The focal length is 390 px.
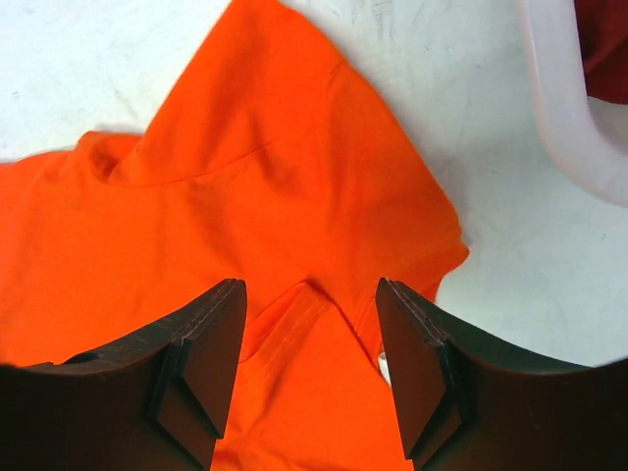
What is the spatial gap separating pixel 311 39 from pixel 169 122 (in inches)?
3.88

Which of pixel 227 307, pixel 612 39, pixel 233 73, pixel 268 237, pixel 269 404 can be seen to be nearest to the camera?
pixel 227 307

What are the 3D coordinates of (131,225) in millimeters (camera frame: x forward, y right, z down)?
(266, -124, -6)

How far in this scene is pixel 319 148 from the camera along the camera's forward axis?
0.724 feet

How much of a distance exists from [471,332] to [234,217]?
18.5cm

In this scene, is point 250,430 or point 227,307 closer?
point 227,307

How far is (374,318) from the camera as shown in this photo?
0.814ft

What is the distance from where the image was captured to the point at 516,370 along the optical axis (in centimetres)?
6.1

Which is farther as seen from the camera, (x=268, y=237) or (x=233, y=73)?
(x=268, y=237)

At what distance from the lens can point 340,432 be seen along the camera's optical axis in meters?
0.276

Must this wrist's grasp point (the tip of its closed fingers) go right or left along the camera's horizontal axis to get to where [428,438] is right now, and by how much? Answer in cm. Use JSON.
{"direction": "right", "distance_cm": 2.9}

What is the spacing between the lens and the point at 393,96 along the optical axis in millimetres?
210

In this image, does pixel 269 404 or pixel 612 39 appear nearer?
pixel 612 39

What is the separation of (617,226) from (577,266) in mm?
29

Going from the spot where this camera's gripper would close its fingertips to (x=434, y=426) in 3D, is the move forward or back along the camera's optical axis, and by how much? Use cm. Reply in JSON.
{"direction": "back", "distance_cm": 6.7}

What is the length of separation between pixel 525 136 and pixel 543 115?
0.345 feet

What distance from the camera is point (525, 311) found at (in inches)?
9.05

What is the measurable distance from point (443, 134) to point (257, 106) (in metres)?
0.105

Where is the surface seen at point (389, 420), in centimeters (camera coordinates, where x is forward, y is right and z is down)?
(26.0, 5.2, 12.6)

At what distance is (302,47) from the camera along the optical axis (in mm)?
205

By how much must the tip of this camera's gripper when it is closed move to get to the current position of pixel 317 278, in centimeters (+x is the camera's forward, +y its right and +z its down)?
(9.5, 0.6, 0.9)

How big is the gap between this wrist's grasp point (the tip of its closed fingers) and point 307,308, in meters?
0.104

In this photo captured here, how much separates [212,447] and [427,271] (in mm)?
161

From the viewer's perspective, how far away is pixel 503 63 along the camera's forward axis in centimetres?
19.4

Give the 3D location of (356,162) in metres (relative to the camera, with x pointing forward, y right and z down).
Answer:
(0.219, 0.025, -0.041)

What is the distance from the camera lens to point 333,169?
223 mm

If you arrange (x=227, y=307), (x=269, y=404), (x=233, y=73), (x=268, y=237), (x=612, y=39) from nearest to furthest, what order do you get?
(x=227, y=307) → (x=612, y=39) → (x=233, y=73) → (x=268, y=237) → (x=269, y=404)
